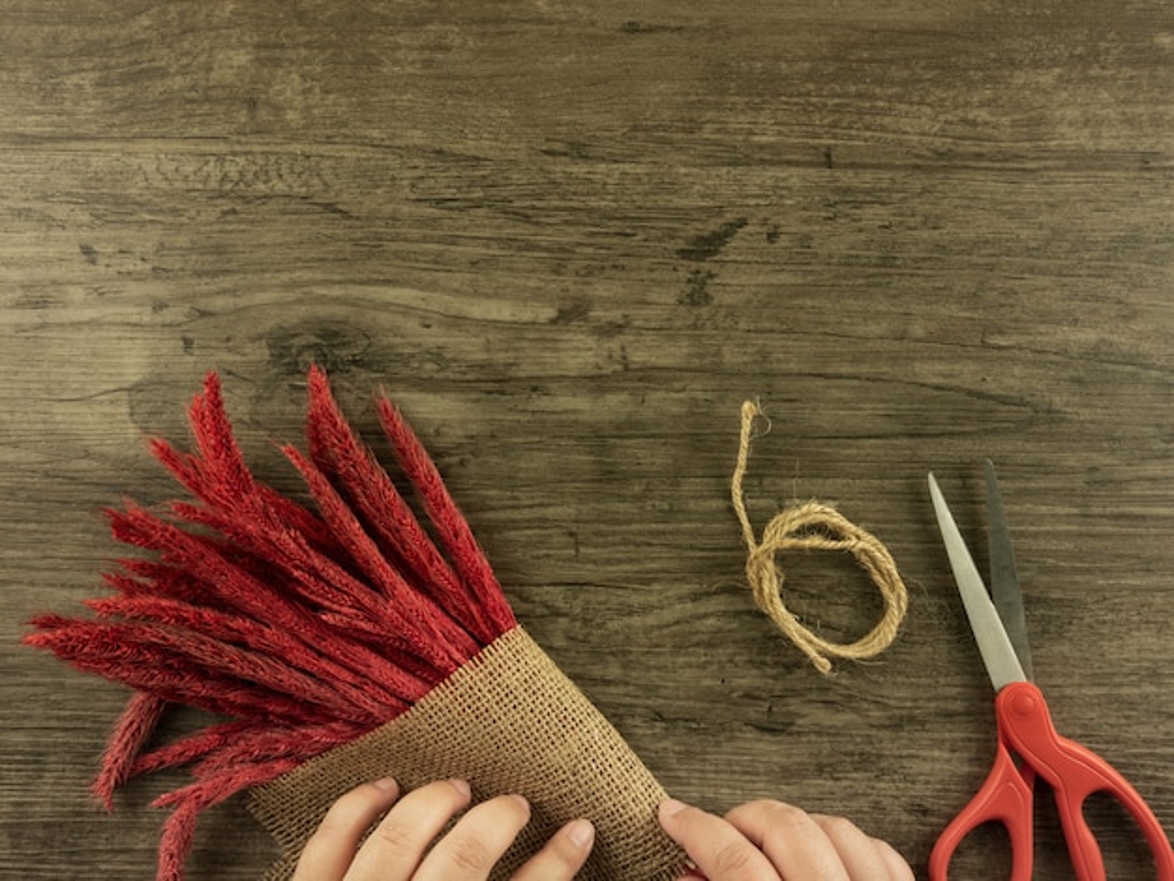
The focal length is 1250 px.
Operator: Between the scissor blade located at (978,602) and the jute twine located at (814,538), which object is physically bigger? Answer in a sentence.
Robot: Comparing the real dimensions of the jute twine located at (814,538) and the scissor blade located at (978,602), the bigger is the jute twine.
